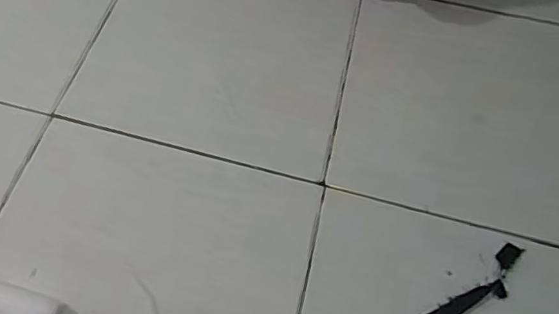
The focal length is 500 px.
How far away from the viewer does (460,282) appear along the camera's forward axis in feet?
2.094

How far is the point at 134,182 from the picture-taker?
2.149 feet

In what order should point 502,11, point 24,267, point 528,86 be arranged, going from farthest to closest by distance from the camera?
point 502,11
point 528,86
point 24,267

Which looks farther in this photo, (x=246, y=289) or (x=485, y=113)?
(x=485, y=113)

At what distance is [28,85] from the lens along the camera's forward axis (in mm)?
791

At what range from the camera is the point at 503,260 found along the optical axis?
2.155 ft

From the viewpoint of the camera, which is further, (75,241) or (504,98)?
(504,98)

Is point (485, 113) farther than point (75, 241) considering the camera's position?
Yes

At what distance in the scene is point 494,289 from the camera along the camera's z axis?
63.8 cm

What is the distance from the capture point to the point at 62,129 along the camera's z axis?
0.660 meters

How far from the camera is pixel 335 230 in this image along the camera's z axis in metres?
0.652

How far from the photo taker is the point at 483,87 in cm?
77.9

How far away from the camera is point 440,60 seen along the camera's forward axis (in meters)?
0.834

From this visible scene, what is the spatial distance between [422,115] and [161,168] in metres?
0.424

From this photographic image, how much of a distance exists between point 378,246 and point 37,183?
0.446 m

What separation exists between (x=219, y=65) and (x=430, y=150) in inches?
13.89

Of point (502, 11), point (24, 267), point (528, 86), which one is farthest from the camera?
point (502, 11)

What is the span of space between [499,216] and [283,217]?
0.915 feet

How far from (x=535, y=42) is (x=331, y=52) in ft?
0.966

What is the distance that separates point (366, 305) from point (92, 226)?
0.352 metres

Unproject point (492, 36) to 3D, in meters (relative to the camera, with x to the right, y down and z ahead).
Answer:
(0.327, -0.188, 0.812)

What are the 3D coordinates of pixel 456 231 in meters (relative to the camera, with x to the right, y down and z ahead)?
(0.217, 0.092, 0.654)

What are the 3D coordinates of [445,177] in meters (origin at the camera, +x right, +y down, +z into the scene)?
(0.241, 0.029, 0.769)
